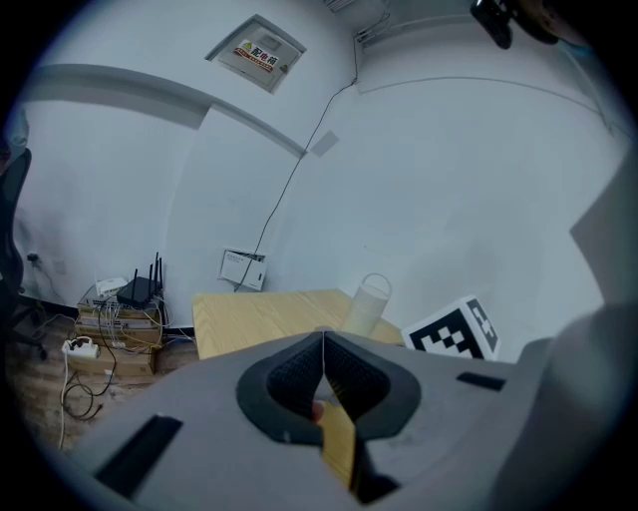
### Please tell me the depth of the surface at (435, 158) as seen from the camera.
Estimated at 48.4 centimetres.

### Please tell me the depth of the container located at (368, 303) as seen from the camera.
Estimated at 23.9 centimetres.

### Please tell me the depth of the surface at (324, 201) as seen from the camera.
Estimated at 88.2 centimetres.

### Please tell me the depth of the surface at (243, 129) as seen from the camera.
Estimated at 66.1 centimetres.

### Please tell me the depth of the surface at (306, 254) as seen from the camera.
Estimated at 93.0 centimetres.

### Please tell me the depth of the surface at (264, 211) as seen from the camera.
Estimated at 94.8 centimetres.

